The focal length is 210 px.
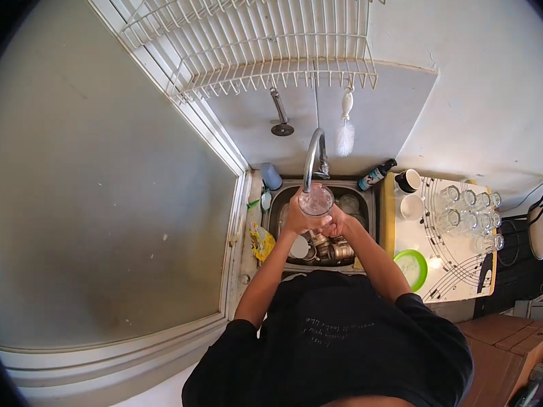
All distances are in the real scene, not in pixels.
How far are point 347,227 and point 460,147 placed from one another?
0.64 meters

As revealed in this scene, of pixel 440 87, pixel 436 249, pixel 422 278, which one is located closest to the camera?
pixel 440 87

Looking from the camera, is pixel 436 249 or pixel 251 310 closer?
pixel 251 310

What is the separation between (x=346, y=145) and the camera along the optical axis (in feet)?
1.72

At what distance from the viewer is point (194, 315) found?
543 millimetres

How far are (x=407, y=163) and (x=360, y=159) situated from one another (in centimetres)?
20.0

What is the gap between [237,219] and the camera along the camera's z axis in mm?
824

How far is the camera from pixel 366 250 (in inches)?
18.72

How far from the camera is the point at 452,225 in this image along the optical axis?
1.705 feet

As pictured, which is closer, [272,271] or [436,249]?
[272,271]

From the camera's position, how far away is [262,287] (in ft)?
1.51

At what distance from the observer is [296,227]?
0.52 m

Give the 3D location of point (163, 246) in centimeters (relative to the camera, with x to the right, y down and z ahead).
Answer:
(-27.8, 10.8, 47.5)

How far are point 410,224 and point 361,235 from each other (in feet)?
1.05

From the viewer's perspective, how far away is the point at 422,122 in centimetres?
47.6

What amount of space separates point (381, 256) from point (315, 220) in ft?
0.61

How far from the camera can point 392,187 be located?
27.50 inches

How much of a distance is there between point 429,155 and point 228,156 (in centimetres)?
77.1

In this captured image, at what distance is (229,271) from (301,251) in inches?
11.73

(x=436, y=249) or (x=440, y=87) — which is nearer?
(x=440, y=87)

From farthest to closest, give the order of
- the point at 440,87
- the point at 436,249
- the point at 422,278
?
the point at 436,249, the point at 422,278, the point at 440,87

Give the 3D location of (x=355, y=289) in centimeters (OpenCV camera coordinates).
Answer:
(21.7, 22.5, 48.1)

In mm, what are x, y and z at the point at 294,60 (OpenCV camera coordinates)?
(44, -308, 367)
